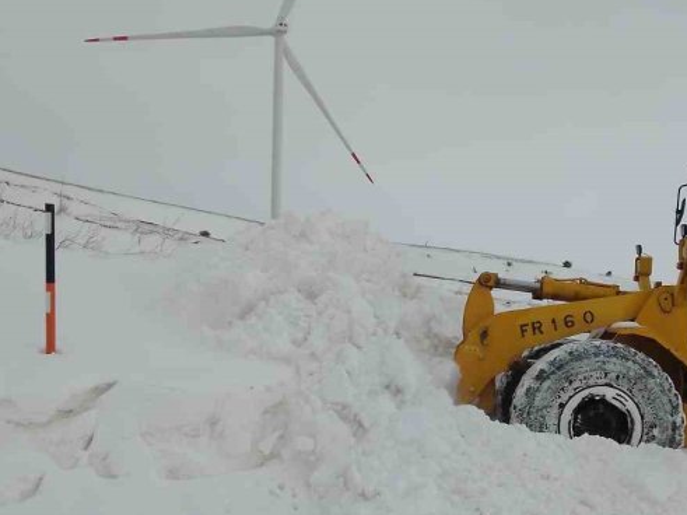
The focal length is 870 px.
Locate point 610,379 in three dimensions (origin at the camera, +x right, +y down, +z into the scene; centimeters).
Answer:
(214, 97, 677)

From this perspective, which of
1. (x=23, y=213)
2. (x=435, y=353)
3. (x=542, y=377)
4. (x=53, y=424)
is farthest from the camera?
(x=23, y=213)

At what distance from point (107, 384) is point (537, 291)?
4605 millimetres

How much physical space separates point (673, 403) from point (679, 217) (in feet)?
7.73

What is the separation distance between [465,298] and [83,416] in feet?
14.7

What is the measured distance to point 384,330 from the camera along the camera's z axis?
705 cm

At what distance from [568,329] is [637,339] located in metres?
0.61

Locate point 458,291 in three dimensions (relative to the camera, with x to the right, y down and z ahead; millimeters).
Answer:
(1324, 394, 9983)

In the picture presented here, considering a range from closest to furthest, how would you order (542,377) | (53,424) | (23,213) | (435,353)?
(53,424), (542,377), (435,353), (23,213)

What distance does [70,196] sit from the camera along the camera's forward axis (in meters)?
24.5

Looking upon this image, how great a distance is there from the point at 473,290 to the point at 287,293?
5.82 ft

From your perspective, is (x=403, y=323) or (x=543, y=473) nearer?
(x=543, y=473)

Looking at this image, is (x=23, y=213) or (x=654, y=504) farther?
(x=23, y=213)

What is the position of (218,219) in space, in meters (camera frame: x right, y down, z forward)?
(-3.76, -1.13, 27.30)

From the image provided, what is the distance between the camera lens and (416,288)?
8419mm

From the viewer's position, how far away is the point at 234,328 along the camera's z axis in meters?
6.73

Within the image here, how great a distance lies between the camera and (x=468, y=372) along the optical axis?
24.7ft

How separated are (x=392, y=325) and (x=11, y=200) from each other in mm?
14095

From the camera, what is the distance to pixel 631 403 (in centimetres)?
673

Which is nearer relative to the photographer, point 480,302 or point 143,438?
point 143,438

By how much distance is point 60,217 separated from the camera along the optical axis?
1550 centimetres

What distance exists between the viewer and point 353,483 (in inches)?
198

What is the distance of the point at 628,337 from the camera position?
24.6 feet
